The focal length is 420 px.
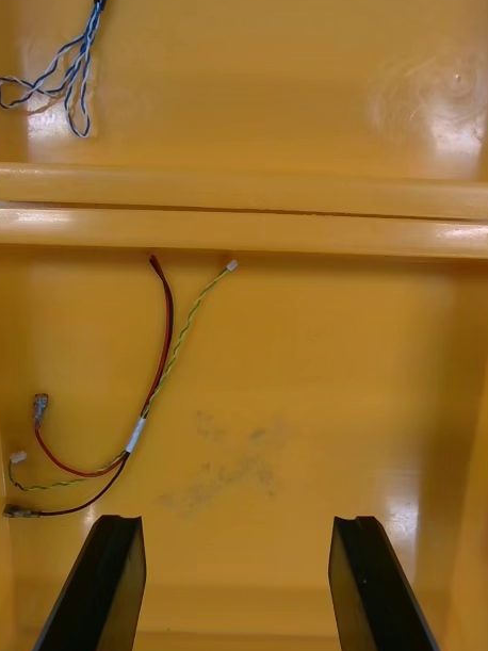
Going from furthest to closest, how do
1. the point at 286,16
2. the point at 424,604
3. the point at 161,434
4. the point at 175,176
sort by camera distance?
the point at 424,604 → the point at 161,434 → the point at 286,16 → the point at 175,176

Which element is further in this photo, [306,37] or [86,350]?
[86,350]

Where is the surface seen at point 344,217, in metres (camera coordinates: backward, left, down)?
(-0.172, -0.041, -0.044)

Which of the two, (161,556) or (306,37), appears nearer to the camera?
(306,37)

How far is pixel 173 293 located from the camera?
243 mm

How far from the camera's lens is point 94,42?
21.2 cm

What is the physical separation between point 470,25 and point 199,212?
7.07 inches

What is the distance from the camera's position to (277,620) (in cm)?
29.1

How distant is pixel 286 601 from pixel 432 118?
31.7cm

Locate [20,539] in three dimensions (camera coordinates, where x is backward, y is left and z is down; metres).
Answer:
(-0.274, 0.148, 0.142)

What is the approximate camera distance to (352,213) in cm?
17.2

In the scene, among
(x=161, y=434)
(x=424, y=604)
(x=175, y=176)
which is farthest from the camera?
(x=424, y=604)

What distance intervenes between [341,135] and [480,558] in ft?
0.883

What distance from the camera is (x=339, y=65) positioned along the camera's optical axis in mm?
218

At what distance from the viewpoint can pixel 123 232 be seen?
0.172 metres

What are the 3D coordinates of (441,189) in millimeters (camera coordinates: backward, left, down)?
(-170, -80, -55)

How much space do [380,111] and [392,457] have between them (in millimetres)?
205

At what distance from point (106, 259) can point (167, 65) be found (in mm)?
107

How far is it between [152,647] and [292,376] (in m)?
0.213

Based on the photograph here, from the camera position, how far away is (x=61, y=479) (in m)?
0.265

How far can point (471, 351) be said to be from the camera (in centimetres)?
25.5

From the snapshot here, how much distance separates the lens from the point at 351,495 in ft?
0.894

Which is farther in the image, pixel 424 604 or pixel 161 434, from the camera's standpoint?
pixel 424 604
